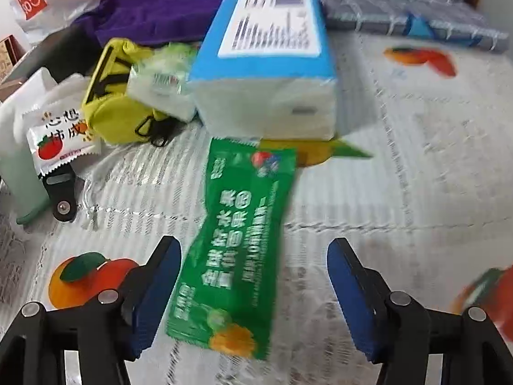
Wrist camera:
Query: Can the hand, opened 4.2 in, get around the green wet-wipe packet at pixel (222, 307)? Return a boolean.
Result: true
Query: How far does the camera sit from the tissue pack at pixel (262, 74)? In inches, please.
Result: That's 6.0 in.
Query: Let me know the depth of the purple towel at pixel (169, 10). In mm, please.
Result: The camera is 373 mm from the purple towel at pixel (169, 10).
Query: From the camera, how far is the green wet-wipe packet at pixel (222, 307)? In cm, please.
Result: 13.1 cm, roughly.
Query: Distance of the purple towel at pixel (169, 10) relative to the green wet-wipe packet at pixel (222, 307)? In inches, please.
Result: Best guess: 16.3 in.
